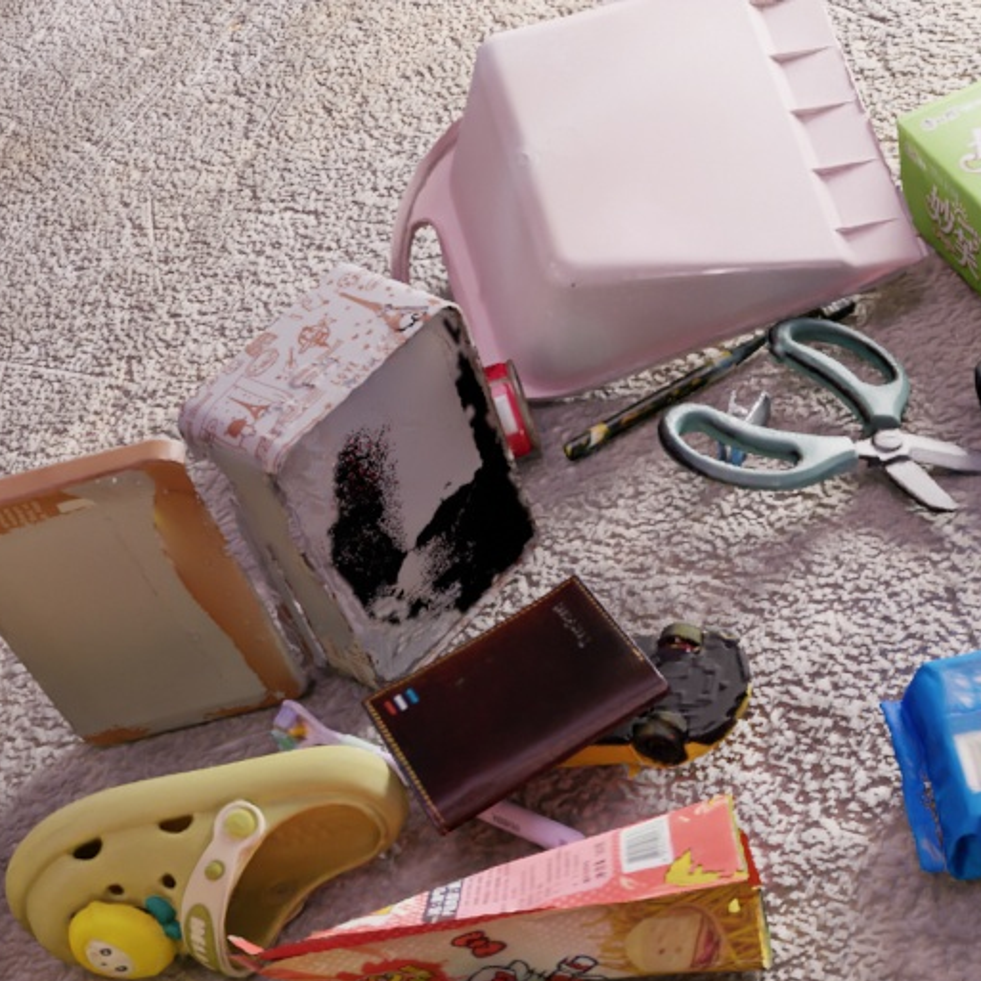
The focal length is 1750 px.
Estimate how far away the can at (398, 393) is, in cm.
98.0
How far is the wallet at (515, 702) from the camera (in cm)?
80.2
